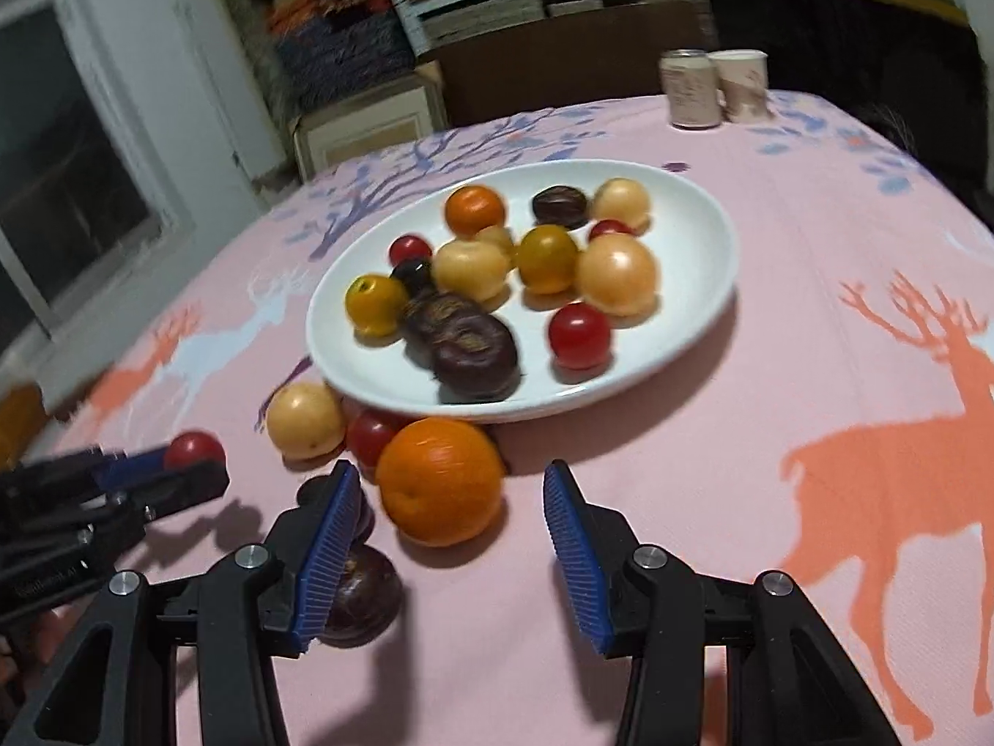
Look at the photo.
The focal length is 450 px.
How far away from the viewer does the orange sit?
a. 14.5 centimeters
b. 8.3 centimeters
Answer: a
how wide would u say the orange is
a. 1.1 centimeters
b. 0.5 centimeters
c. 2.2 centimeters
d. 4.6 centimeters
Answer: d
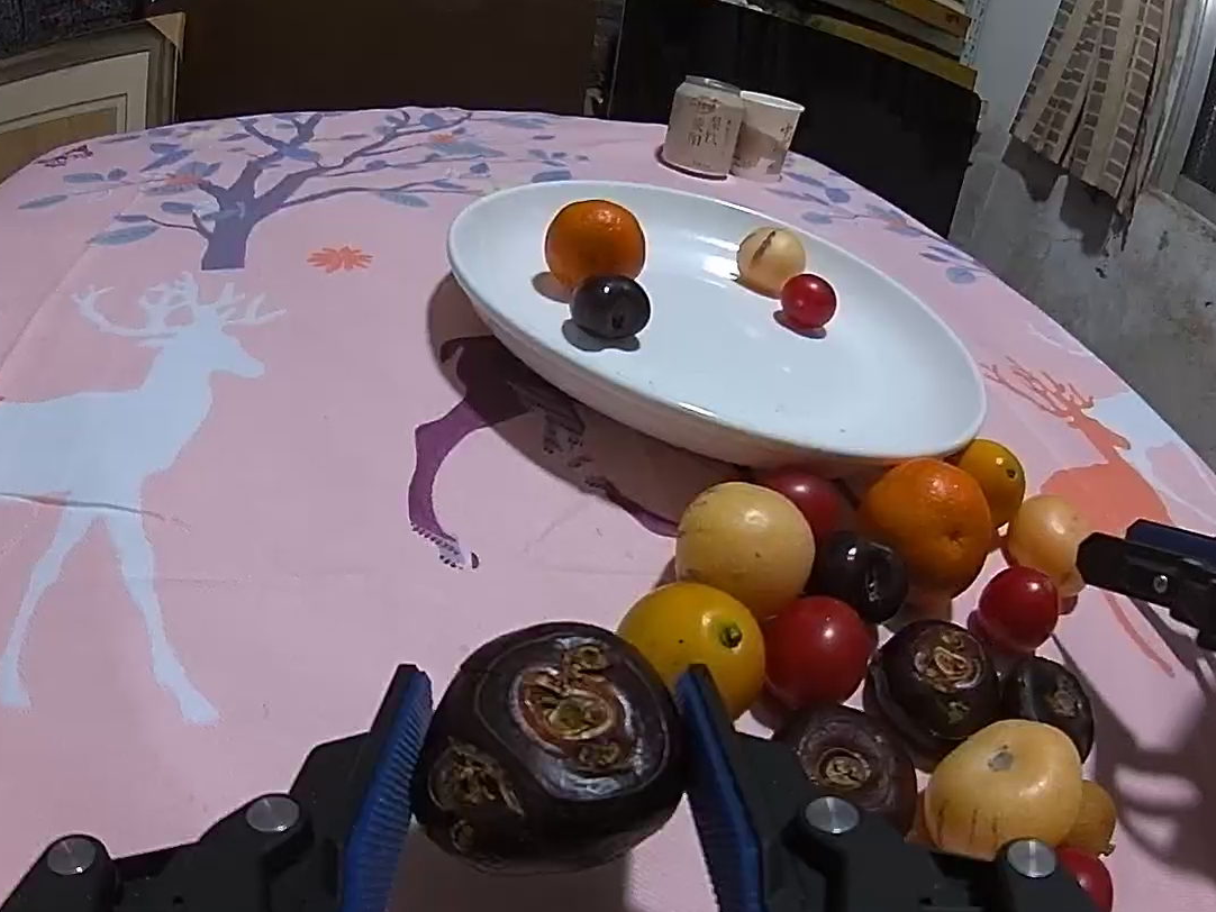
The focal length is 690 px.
How far away from the viewer does the red cherry tomato sit?
a. 16.9 centimeters
b. 32.1 centimeters
Answer: b
how wide would u say the dark plum is
a. 6.7 centimeters
b. 26.9 centimeters
c. 13.4 centimeters
d. 3.3 centimeters
Answer: d
